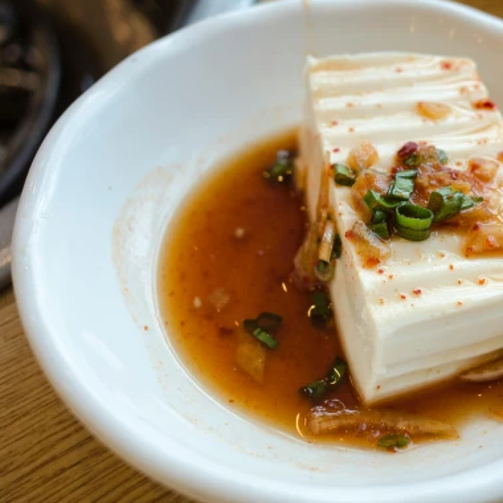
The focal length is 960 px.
Looking at this photo, what's the depth of the silken tofu slice near (438, 270)?
1) 307 mm
2) 61 mm
3) 104 mm
4) 179 mm
=> 4
